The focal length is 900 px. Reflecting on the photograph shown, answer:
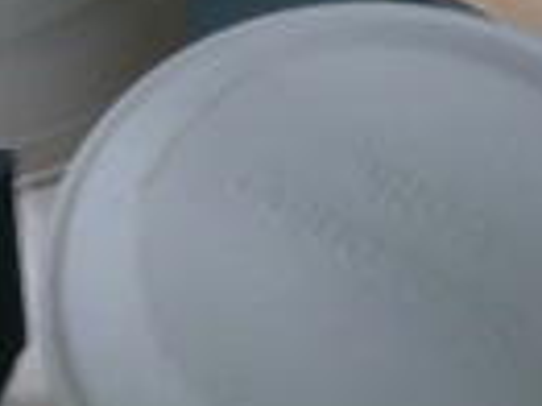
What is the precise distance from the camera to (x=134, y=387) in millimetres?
73

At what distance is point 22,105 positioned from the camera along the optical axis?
11.0 centimetres

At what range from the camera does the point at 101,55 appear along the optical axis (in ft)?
0.367

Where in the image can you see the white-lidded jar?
(407,279)

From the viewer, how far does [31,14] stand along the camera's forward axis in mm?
100
